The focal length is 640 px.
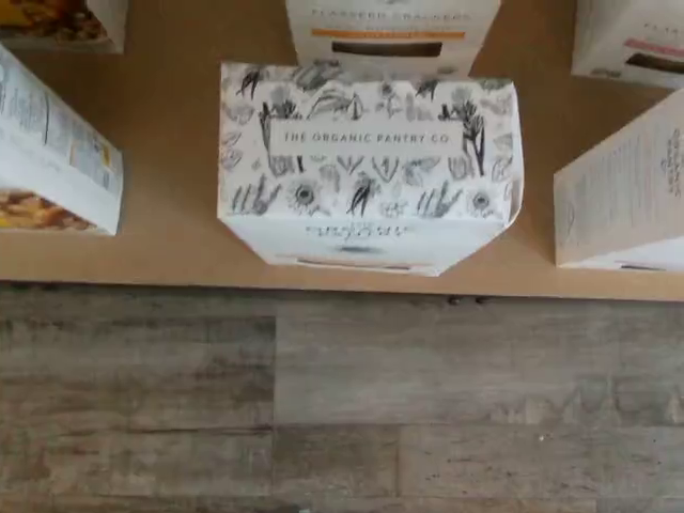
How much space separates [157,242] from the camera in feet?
1.440

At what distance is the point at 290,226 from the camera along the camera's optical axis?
276mm

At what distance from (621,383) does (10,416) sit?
47.2 centimetres

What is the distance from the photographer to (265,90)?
0.261 m

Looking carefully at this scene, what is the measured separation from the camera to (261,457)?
49.5cm

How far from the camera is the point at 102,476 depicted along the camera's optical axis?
0.491 meters

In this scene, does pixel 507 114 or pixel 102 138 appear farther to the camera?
pixel 102 138

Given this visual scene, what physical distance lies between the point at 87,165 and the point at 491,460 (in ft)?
1.161

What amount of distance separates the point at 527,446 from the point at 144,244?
32.1cm

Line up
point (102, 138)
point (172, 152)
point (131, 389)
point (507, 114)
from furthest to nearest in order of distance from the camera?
point (131, 389) → point (172, 152) → point (102, 138) → point (507, 114)

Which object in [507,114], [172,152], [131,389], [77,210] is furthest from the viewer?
[131,389]

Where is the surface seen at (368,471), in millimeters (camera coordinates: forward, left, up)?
(495, -13, -156)

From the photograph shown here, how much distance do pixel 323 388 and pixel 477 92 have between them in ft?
0.998

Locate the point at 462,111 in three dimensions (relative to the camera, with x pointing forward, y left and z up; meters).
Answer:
(0.256, -0.044, 0.062)

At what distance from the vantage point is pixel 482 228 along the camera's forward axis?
0.273 m

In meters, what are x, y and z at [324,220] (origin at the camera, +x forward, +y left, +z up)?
(0.264, 0.011, 0.020)

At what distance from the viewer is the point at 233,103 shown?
0.261 meters

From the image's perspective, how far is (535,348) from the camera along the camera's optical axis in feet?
1.667

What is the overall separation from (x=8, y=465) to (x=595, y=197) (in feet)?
1.507

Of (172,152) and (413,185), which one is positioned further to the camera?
(172,152)

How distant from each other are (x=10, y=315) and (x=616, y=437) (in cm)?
47.9

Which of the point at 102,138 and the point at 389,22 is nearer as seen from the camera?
the point at 389,22

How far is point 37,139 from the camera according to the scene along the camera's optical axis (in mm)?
313
